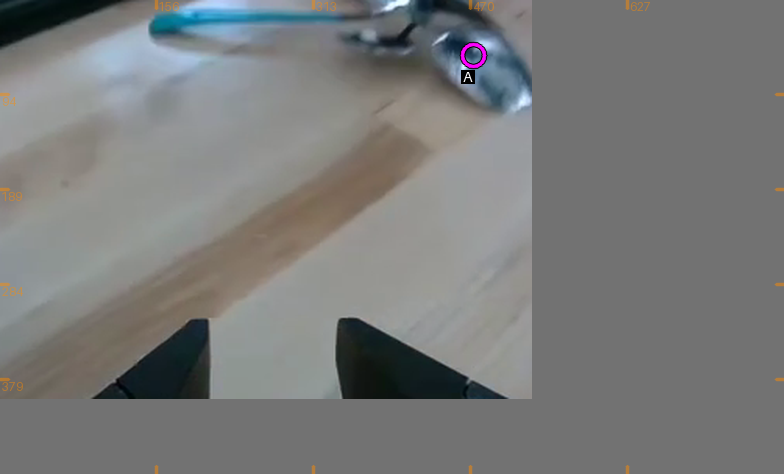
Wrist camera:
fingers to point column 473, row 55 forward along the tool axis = 166 mm
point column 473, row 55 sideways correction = Right by 108 mm
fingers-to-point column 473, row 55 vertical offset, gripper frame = Up by 63 mm
